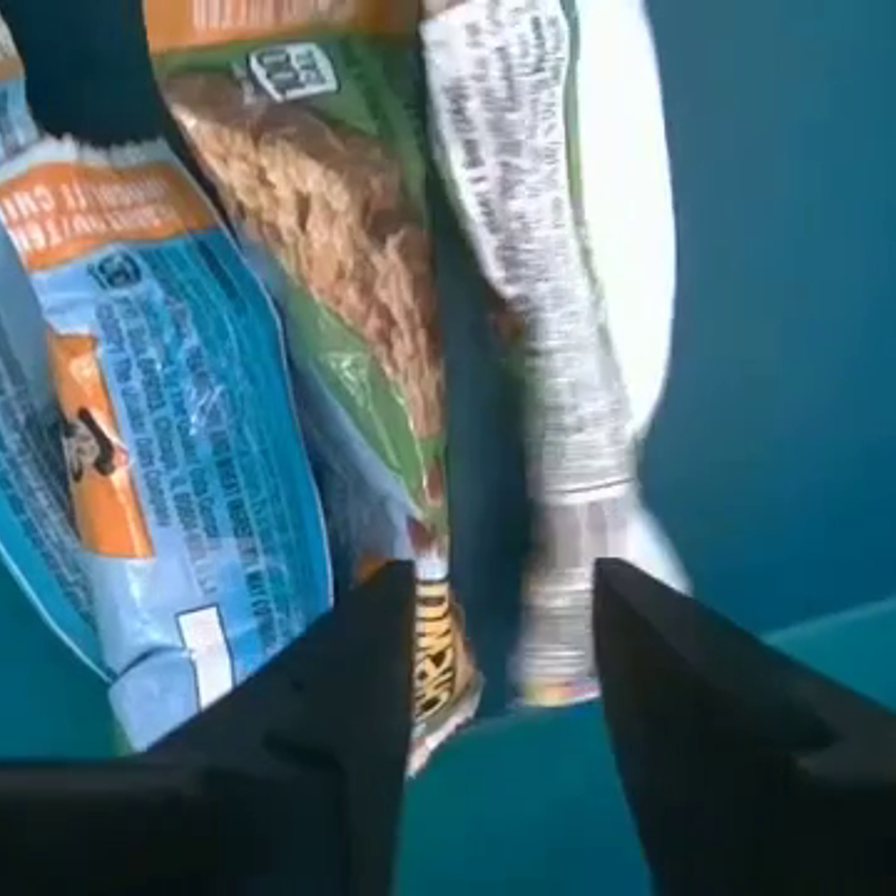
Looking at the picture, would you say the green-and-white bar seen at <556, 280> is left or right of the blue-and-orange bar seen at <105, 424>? right
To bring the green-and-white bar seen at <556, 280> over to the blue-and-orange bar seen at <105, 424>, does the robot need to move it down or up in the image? down
